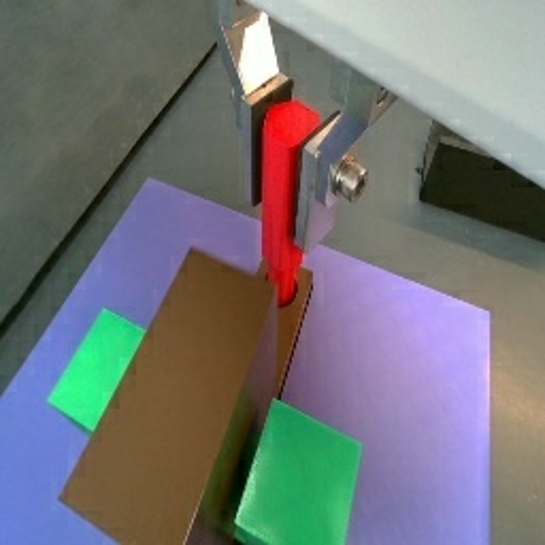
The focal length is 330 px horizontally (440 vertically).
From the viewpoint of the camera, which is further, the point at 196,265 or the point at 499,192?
the point at 499,192

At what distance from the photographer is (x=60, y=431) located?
15.9 cm

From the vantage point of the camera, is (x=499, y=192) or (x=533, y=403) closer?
(x=533, y=403)

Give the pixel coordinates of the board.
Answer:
(184, 407)

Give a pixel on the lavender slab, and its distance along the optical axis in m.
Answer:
[405, 407], 0.163 m

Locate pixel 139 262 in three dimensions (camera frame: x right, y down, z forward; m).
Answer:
(-0.078, -0.006, 0.205)

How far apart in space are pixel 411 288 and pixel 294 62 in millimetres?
304

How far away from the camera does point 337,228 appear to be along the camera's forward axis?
288 millimetres

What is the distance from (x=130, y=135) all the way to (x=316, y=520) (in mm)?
323

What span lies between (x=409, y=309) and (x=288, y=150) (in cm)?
11.0

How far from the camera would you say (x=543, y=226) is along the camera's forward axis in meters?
0.27

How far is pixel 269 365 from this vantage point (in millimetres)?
113

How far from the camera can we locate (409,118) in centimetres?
36.0

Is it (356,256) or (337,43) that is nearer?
(337,43)

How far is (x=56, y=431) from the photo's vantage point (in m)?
0.16

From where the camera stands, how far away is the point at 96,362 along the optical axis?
117 mm

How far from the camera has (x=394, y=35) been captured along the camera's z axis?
62mm

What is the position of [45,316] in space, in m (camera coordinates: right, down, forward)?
(-0.168, 0.024, 0.252)
